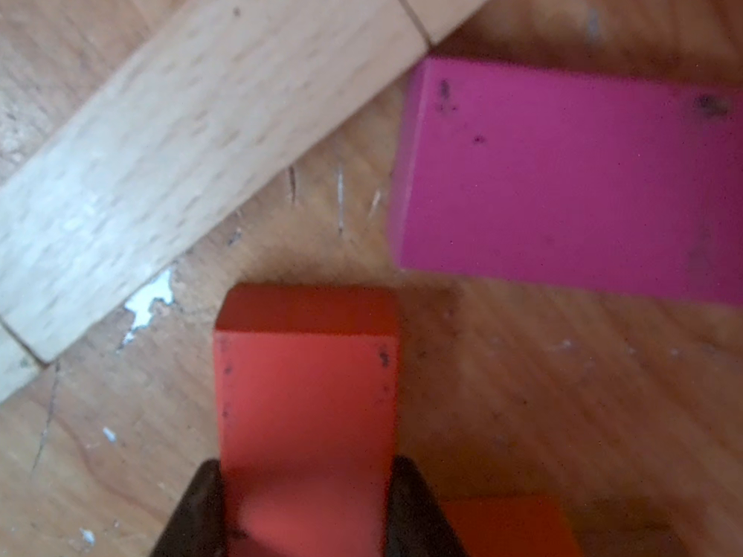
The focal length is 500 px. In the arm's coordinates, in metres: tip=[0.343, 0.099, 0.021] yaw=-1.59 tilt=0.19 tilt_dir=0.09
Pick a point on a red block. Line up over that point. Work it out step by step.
Red block: at (303, 386)
Where the gripper would land: (311, 489)
Offset right in the picture: about -0.002 m
Offset up in the picture: about 0.027 m
Picture right, in the arm's axes = (cos(yaw), sin(yaw)) = (cos(-1.59), sin(-1.59)) = (-0.019, -1.000)
Picture up, in the arm's axes = (-sin(yaw), cos(yaw)) = (1.000, -0.019)
Move = offset right * picture right + offset up * picture up = -0.002 * (-0.019, -1.000) + 0.027 * (1.000, -0.019) = (0.027, 0.001) m
New position = tip + move = (0.343, 0.099) + (0.027, 0.001) = (0.370, 0.100) m
Length of the move = sqrt(0.027^2 + 0.001^2) = 0.027 m
Lined up before moving (within 0.02 m)? 0.027 >= 0.02, so no
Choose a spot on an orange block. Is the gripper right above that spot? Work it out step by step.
Orange block: at (512, 555)
Where the gripper would land: (311, 489)
Offset right in the picture: about 0.037 m
Offset up in the picture: about -0.007 m
Picture right, in the arm's axes = (cos(yaw), sin(yaw)) = (cos(-1.59), sin(-1.59)) = (-0.019, -1.000)
Picture up, in the arm's axes = (-sin(yaw), cos(yaw)) = (1.000, -0.019)
Move = offset right * picture right + offset up * picture up = 0.037 * (-0.019, -1.000) + (-0.007) * (1.000, -0.019) = (-0.008, -0.037) m
New position = tip + move = (0.343, 0.099) + (-0.008, -0.037) = (0.335, 0.062) m
Length of the move = sqrt((-0.008)^2 + (-0.037)^2) = 0.038 m
Lined up (within 0.02 m)? 0.038 >= 0.02, so no
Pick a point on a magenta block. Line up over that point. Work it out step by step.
Magenta block: at (628, 178)
Where the gripper would land: (311, 489)
Offset right in the picture: about 0.044 m
Offset up in the picture: about 0.060 m
Picture right, in the arm's axes = (cos(yaw), sin(yaw)) = (cos(-1.59), sin(-1.59)) = (-0.019, -1.000)
Picture up, in the arm's axes = (-sin(yaw), cos(yaw)) = (1.000, -0.019)
Move = offset right * picture right + offset up * picture up = 0.044 * (-0.019, -1.000) + 0.060 * (1.000, -0.019) = (0.059, -0.045) m
New position = tip + move = (0.343, 0.099) + (0.059, -0.045) = (0.402, 0.054) m
Length of the move = sqrt(0.059^2 + (-0.045)^2) = 0.074 m
Lined up before moving (within 0.02 m)? 0.074 >= 0.02, so no
